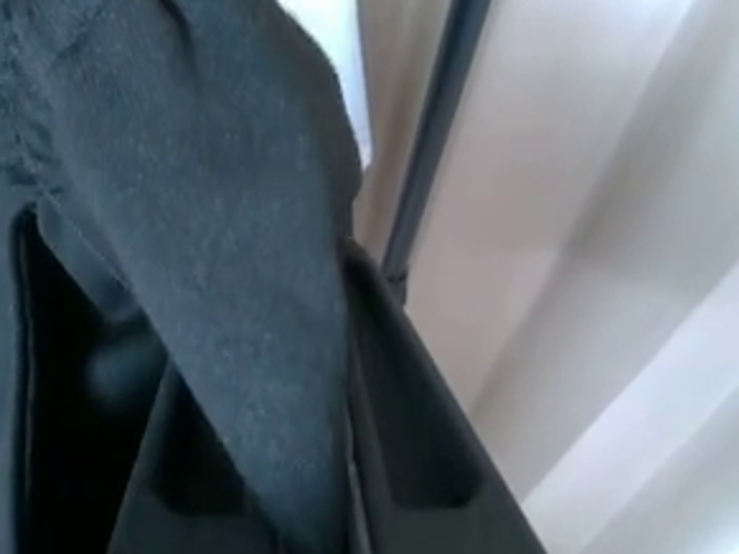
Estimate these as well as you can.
lens-to-spot at pixel <712, 285> distance (inches):
29.3
the spot at pixel <664, 473> compared to the spot at pixel <511, 176>, nearer:
spot at pixel <511, 176>
the spot at pixel <699, 153> range from camera (inches):
25.8
